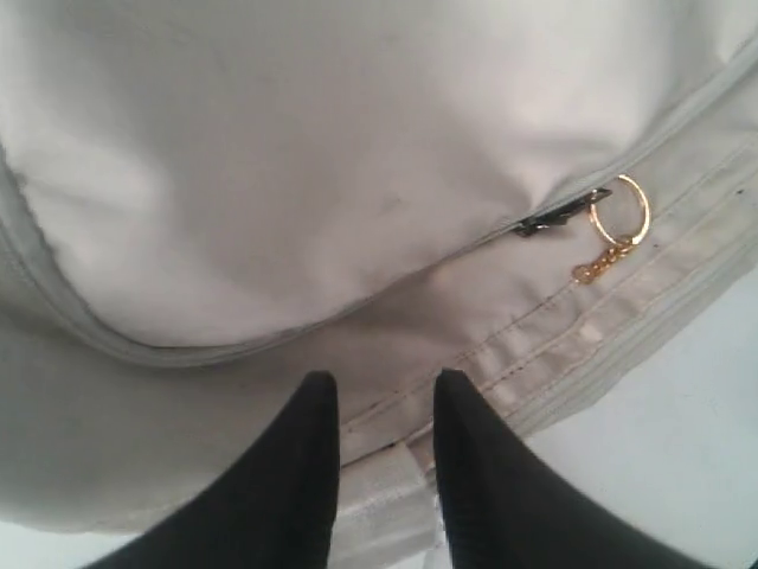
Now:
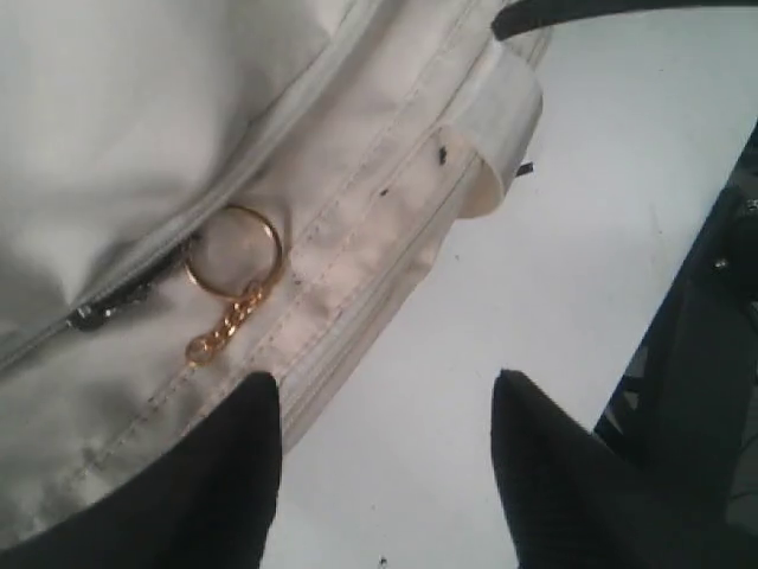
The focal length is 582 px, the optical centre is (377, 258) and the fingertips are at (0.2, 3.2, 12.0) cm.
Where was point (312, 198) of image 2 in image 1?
[673, 186]
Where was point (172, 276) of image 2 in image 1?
[579, 214]
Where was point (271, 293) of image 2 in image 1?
[637, 247]
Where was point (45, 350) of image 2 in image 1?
[498, 241]
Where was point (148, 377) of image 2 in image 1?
[548, 283]
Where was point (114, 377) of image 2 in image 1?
[529, 276]
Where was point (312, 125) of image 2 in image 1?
[687, 129]
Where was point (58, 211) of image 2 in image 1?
[538, 146]
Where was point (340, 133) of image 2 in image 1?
[702, 141]
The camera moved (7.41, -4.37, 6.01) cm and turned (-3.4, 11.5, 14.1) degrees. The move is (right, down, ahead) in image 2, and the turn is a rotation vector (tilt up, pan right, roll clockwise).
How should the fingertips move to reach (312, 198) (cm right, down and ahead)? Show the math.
Same point in image 1: (673, 186)
Lens distortion: small
Without the rotation = (673, 186) rotated by (3.4, -11.5, -14.1) degrees = (513, 105)
Disparity in x = 513 − 312 = 201 px
Pixels from centre = 513 − 377 = 136 px
Depth = (focal length × move right − pixels from centre × move ahead) ÷ disparity = (582 × 7.41 − 136 × 6.01) ÷ 201 = (4312.62 − 817.36) ÷ 201 = 3495.26 ÷ 201 = 17.4 cm
Right of the camera = (x − centre x) × depth ÷ focal length = (312 − 377) × 17.4 ÷ 582 = -1.9 cm
Down from the camera = (y − centre y) × depth ÷ focal length = (198 − 258) × 17.4 ÷ 582 = -1.8 cm
Offset = (right, down, depth) − fingertips = (-1.9, -1.8, 17.4) − (0.2, 3.2, 12.0) = (-2.1, -5.0, 5.4) cm
Between the fingers? no
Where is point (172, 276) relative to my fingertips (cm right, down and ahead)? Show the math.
Same point in image 1: (579, 214)
Lens distortion: small
Without the rotation = (579, 214) rotated by (3.4, -11.5, -14.1) degrees = (437, 150)
Disparity in x = 437 − 172 = 265 px
Pixels from centre = 437 − 377 = 60 px
Depth = (focal length × move right − pixels from centre × move ahead) ÷ disparity = (582 × 7.41 − 60 × 6.01) ÷ 265 = (4312.62 − 360.6) ÷ 265 = 3952.02 ÷ 265 = 14.9 cm
Right of the camera = (x − centre x) × depth ÷ focal length = (172 − 377) × 14.9 ÷ 582 = -5.2 cm
Down from the camera = (y − centre y) × depth ÷ focal length = (276 − 258) × 14.9 ÷ 582 = 0.5 cm
Offset = (right, down, depth) − fingertips = (-5.2, 0.5, 14.9) − (0.2, 3.2, 12.0) = (-5.4, -2.7, 2.9) cm
Between the fingers? no
